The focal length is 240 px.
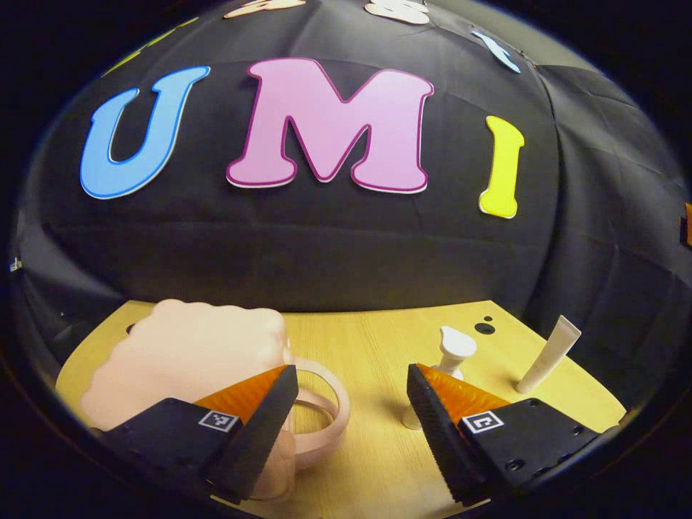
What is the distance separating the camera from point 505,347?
0.348 m

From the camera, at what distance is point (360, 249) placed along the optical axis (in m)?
0.460

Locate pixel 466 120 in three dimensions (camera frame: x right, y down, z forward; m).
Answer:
(0.262, -0.353, 0.372)

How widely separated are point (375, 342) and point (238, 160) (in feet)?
1.457

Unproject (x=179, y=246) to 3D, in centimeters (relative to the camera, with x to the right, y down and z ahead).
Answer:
(-33.1, -3.0, 37.3)

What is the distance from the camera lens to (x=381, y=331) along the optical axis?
0.439 m

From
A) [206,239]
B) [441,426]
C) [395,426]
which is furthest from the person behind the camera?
[206,239]

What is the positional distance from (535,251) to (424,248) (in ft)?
1.586

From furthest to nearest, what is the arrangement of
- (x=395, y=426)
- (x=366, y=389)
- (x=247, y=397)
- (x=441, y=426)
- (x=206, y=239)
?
(x=206, y=239) > (x=366, y=389) > (x=395, y=426) > (x=247, y=397) > (x=441, y=426)

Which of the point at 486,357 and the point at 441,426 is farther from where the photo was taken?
the point at 486,357

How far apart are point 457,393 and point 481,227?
20.95 inches

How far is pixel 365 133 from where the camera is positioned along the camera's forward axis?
0.356m

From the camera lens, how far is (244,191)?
361 mm

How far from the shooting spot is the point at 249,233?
39.6 cm

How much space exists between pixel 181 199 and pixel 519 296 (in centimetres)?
104.9

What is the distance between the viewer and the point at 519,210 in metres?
0.509

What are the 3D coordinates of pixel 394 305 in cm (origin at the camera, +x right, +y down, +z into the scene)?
(11.9, 12.7, 54.5)

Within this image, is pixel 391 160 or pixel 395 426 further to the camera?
pixel 391 160

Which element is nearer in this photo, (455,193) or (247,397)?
(247,397)

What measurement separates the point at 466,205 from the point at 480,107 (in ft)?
0.961

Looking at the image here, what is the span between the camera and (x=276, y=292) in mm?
461

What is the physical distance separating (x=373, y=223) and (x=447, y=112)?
1.076ft

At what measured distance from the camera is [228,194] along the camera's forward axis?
355 mm
